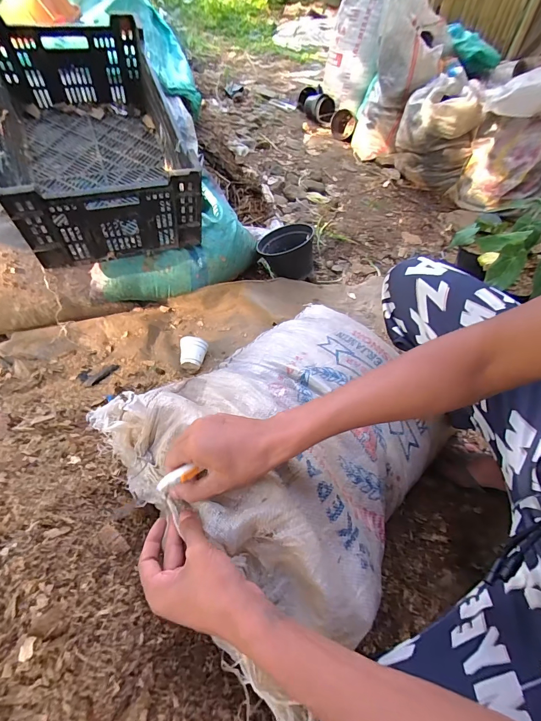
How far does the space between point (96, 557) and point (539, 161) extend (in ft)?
5.542

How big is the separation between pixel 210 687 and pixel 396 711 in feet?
0.775

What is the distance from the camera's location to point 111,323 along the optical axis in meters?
0.984

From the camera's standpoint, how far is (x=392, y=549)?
2.144 ft

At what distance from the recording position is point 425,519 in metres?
0.684

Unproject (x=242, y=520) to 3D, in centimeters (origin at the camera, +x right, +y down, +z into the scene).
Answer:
(-2.9, 17.0, 36.4)

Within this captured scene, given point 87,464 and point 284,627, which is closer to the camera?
point 284,627

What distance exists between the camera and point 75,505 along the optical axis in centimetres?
45.3

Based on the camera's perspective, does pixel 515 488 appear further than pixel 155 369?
No

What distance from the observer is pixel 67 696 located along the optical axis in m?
0.324

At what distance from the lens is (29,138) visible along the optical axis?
0.958 meters

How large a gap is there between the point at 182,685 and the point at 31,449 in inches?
18.80

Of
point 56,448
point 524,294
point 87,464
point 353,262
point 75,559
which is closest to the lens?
point 75,559

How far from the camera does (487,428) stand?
1.742 ft

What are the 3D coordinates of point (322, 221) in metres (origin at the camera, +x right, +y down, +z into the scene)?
(0.196, -0.526, 1.296)

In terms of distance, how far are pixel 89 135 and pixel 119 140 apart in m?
0.082

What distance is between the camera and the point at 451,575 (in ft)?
2.117

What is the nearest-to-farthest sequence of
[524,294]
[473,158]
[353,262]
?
[524,294] → [353,262] → [473,158]

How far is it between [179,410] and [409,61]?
1712mm

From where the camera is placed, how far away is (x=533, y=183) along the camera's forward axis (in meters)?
1.250

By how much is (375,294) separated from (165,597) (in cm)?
97.3

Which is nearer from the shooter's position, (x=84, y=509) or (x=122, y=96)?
(x=84, y=509)

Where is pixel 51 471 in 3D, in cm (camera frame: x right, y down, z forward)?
(-33.7, 17.1, 52.9)
